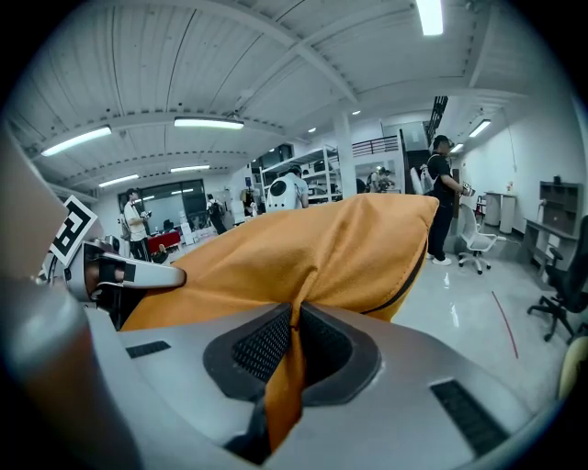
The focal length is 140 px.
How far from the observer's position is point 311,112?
8.196ft

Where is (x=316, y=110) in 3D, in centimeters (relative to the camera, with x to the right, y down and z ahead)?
(43.1, -268.0, 243.2)

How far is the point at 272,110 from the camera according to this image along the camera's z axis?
224.2cm

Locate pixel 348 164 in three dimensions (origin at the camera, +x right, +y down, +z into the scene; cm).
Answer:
(99.4, -131.6, 241.6)

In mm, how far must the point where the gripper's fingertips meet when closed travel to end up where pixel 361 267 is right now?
66

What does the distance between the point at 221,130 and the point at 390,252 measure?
3.843m

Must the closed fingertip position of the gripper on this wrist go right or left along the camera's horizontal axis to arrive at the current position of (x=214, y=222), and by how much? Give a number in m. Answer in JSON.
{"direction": "left", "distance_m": 1.380}

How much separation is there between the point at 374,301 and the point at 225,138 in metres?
4.213

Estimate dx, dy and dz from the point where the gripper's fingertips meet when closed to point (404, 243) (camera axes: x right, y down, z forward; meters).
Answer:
(0.108, -0.043, 0.004)

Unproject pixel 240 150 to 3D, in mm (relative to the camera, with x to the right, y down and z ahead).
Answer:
(-1804, -2669, 3882)

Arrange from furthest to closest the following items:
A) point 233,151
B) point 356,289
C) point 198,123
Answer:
point 233,151, point 198,123, point 356,289

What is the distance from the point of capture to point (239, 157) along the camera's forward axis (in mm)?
4271

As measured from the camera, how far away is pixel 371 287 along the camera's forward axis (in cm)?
10.3

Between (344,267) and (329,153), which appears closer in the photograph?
(344,267)

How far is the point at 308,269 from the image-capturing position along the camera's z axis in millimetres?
113

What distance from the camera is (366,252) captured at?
4.37 inches

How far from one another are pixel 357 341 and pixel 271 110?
3.369m

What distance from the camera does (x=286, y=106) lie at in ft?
7.166

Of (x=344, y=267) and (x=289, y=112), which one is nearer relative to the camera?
(x=344, y=267)

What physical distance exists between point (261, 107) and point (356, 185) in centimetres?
238.7

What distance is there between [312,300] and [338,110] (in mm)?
3300

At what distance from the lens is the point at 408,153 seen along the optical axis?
10.588ft

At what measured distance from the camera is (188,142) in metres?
2.514

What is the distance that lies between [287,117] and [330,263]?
11.805 feet

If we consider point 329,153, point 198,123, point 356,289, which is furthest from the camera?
point 329,153

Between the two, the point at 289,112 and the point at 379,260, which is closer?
the point at 379,260
